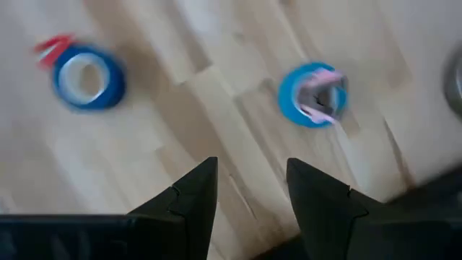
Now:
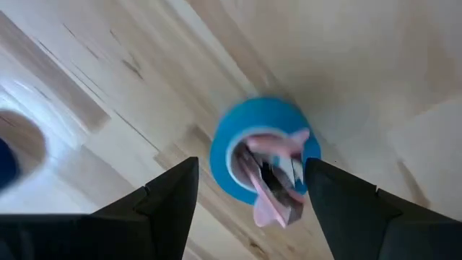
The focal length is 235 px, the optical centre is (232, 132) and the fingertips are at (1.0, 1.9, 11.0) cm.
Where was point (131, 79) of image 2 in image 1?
[236, 44]
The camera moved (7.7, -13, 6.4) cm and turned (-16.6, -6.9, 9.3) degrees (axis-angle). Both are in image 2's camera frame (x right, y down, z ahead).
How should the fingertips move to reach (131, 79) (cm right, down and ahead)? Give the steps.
Same point in image 1: (236, 44)
Lens distortion: small
Corrected for the turn = (236, 44) rotated by (16.6, 6.9, -9.3) degrees = (245, -48)
Disparity in y = -48 - 79 = -127 px
Pixels from centre = -48 - 132 = -180 px
Depth = (focal length * move down - pixels from centre * move ahead) / disparity = (235 * (-13) - (-180) * 6.4) / (-127) = (-3055 - (-1152)) / (-127) = -1903 / (-127) = 15.0 cm
Right of the camera = (x - centre x) * depth / focal length = (131 - 232) * 15.0 / 235 = -6.4 cm
Down from the camera = (y - centre y) * depth / focal length = (79 - 132) * 15.0 / 235 = -3.4 cm
From the fingertips = (right, down, depth) - fingertips = (-6.4, -3.4, 15.0) - (1.0, 1.9, 11.0) = (-7.4, -5.3, 4.0) cm
Between the fingers? no
